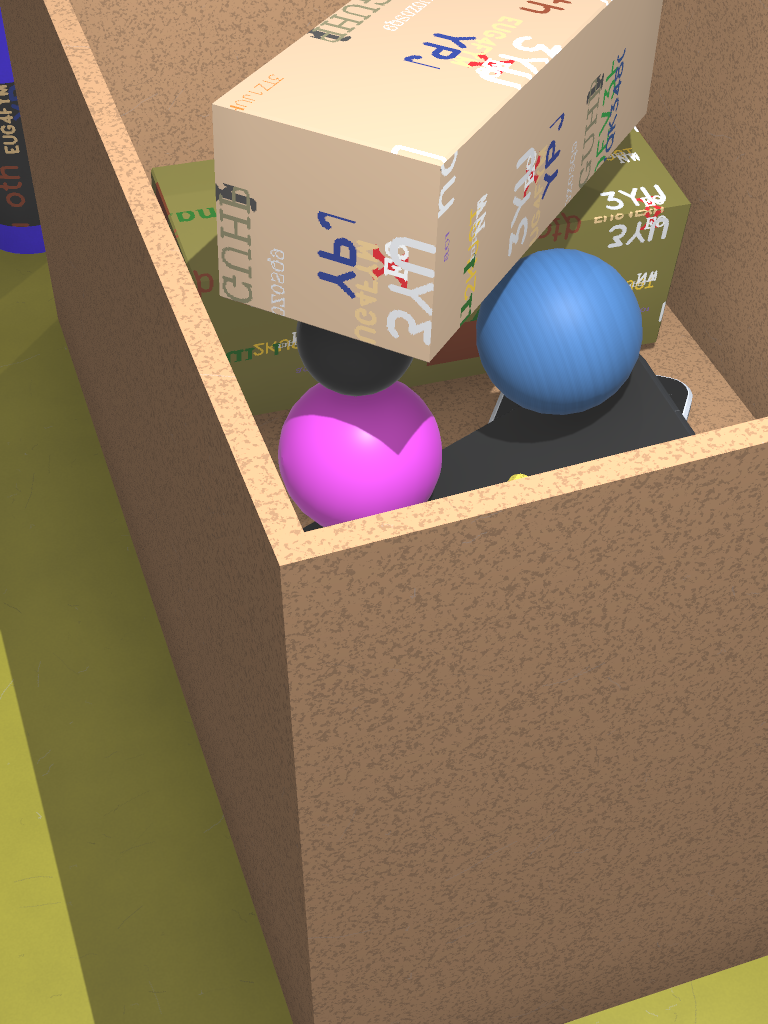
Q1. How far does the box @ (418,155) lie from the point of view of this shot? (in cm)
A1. 44.8 centimetres.

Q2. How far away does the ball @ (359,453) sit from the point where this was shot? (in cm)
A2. 53.5 centimetres.

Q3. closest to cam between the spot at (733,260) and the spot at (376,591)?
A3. The spot at (376,591).

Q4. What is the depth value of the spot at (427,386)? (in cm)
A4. 67.4 centimetres.

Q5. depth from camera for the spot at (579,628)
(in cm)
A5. 34.7 centimetres.

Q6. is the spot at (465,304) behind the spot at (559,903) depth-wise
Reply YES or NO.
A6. YES.

